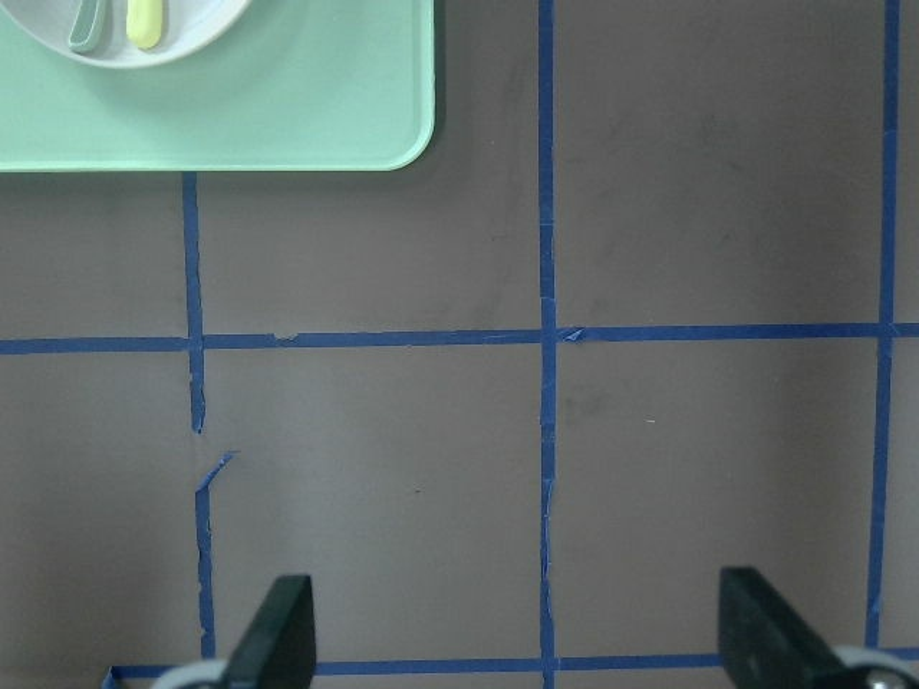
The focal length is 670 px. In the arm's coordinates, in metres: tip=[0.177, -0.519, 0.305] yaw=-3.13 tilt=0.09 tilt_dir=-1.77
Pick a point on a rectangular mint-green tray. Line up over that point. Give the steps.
Rectangular mint-green tray: at (313, 85)
Where the gripper would land: (475, 424)
Gap right in the picture ≈ -0.102 m
Gap up in the picture ≈ 0.231 m
Picture right, in the arm's axes = (cos(yaw), sin(yaw)) = (cos(-3.13), sin(-3.13)) = (-1.000, -0.012)
Picture up, in the arm's axes = (-sin(yaw), cos(yaw)) = (0.012, -1.000)
Move = gap right × picture right + gap up × picture up = -0.102 × (-1.000, -0.012) + 0.231 × (0.012, -1.000) = (0.105, -0.230) m
New position = tip + move = (0.177, -0.519) + (0.105, -0.230) = (0.282, -0.749) m
Distance to move = √(0.105² + (-0.230)²) = 0.253 m
Lined up already (within 0.02 m)? 0.253 ≥ 0.02, so no
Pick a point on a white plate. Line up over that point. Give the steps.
White plate: at (193, 32)
Where the gripper would land: (475, 424)
Gap right in the picture ≈ -0.180 m
Gap up in the picture ≈ 0.266 m
Picture right, in the arm's axes = (cos(yaw), sin(yaw)) = (cos(-3.13), sin(-3.13)) = (-1.000, -0.012)
Picture up, in the arm's axes = (-sin(yaw), cos(yaw)) = (0.012, -1.000)
Move = gap right × picture right + gap up × picture up = -0.180 × (-1.000, -0.012) + 0.266 × (0.012, -1.000) = (0.183, -0.264) m
New position = tip + move = (0.177, -0.519) + (0.183, -0.264) = (0.360, -0.783) m
Distance to move = √(0.183² + (-0.264)²) = 0.321 m
Lined up already (within 0.02 m)? 0.321 ≥ 0.02, so no
